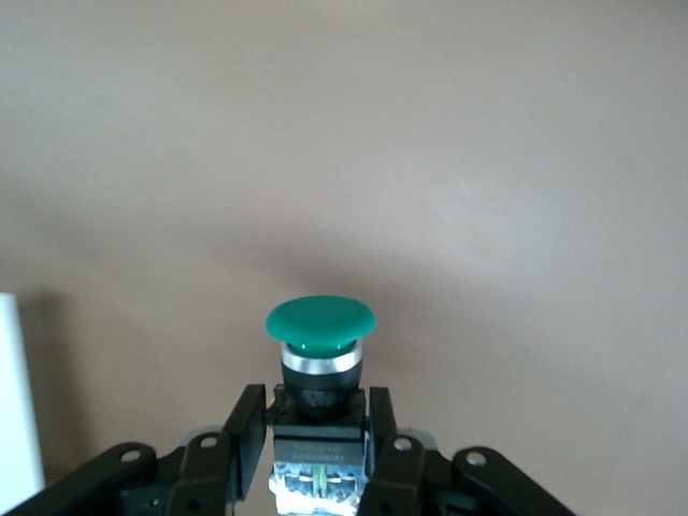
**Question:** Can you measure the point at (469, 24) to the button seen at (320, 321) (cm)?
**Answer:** around 29.1 cm

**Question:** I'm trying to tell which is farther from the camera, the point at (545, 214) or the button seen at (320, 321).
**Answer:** the point at (545, 214)

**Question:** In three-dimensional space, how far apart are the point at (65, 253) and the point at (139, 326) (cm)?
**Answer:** around 10.1 cm

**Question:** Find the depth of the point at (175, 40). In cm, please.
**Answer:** around 36.0 cm

